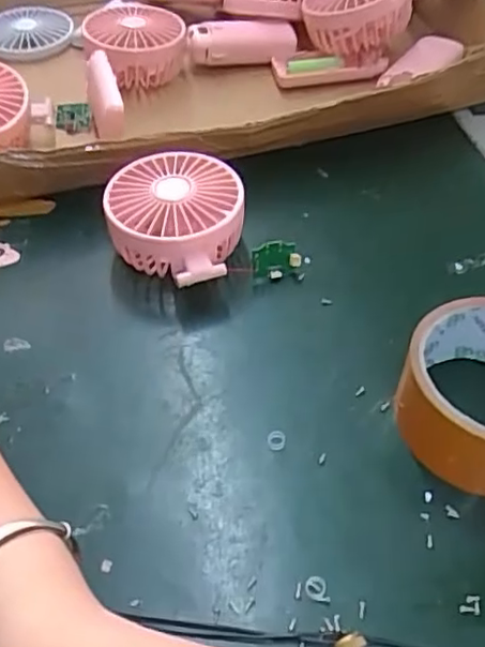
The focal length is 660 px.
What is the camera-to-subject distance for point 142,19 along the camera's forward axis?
21.49 inches

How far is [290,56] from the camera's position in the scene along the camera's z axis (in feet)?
1.91

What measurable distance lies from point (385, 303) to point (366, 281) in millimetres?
20

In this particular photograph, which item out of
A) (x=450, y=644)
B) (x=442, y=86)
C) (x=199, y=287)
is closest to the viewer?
(x=450, y=644)

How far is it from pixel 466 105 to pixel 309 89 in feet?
0.42

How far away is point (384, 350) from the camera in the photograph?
0.39 metres

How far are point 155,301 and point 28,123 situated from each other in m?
0.19

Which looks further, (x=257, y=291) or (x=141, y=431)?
(x=257, y=291)

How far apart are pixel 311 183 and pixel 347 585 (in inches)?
11.57

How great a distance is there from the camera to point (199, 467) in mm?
340

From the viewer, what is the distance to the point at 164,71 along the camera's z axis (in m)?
0.54

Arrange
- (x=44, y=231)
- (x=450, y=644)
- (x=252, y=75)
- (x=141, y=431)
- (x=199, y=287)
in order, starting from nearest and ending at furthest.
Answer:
(x=450, y=644), (x=141, y=431), (x=199, y=287), (x=44, y=231), (x=252, y=75)

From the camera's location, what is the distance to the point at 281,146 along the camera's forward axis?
0.51 metres

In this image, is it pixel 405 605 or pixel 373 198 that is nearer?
pixel 405 605

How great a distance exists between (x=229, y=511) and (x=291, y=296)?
5.90 inches

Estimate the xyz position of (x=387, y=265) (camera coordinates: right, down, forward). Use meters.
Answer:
(0.092, -0.037, 0.428)

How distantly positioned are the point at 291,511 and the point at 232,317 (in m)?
0.13

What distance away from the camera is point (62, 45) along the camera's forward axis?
0.58m

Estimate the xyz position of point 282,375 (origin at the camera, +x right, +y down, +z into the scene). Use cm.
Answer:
(2.2, 2.9, 37.4)

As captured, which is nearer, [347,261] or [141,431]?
[141,431]

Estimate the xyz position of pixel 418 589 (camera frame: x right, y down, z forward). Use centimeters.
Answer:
(7.8, 11.8, 30.1)

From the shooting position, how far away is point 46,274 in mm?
435

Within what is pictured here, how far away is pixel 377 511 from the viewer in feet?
1.07
